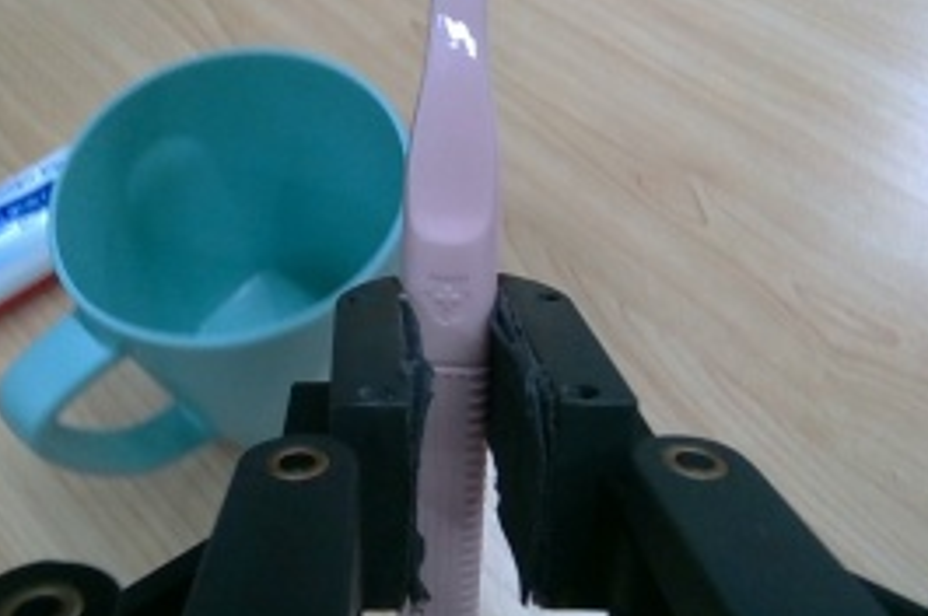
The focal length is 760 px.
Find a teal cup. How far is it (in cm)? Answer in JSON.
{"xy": [229, 187], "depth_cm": 23.2}
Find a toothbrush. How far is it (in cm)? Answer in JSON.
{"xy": [449, 222], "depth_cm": 9.1}
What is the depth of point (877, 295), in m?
0.265
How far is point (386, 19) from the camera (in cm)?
34.7
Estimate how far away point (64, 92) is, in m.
0.337
